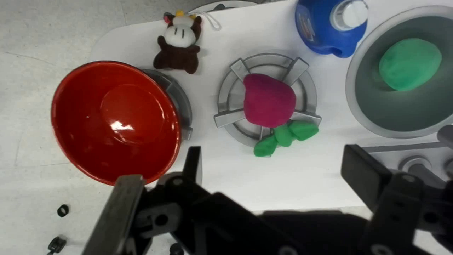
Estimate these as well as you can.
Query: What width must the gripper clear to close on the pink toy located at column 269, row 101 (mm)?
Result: 60 mm
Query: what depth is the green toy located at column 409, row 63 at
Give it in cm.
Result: 30.6 cm
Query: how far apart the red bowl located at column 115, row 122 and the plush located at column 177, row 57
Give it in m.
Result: 0.134 m
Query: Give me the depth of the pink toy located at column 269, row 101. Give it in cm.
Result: 30.3 cm
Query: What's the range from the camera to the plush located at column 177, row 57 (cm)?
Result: 34.2 cm
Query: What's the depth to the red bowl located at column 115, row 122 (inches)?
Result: 14.9 in
